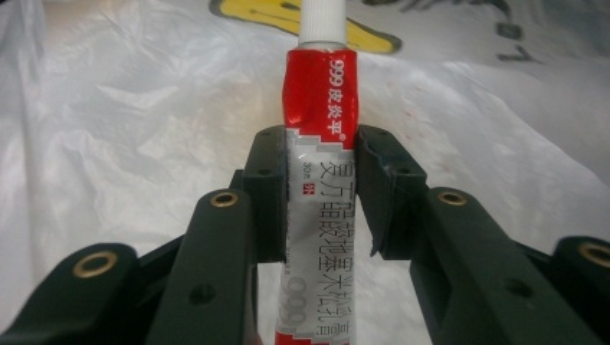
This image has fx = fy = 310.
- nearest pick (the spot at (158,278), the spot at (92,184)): The spot at (158,278)
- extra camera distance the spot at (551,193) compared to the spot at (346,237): 10.7 centimetres
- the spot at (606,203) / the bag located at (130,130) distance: 33.8 centimetres
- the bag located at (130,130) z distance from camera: 22.1 centimetres
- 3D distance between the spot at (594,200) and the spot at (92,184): 33.7 centimetres
